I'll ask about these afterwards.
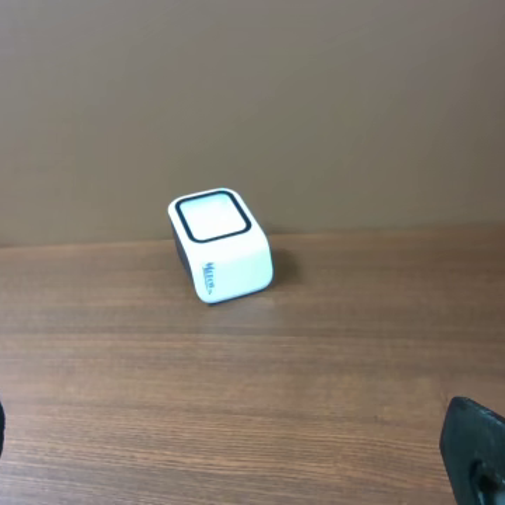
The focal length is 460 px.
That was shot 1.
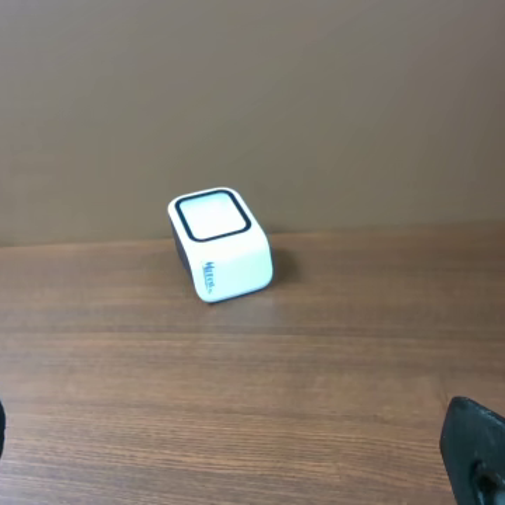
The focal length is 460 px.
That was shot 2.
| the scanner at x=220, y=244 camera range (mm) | 486 |
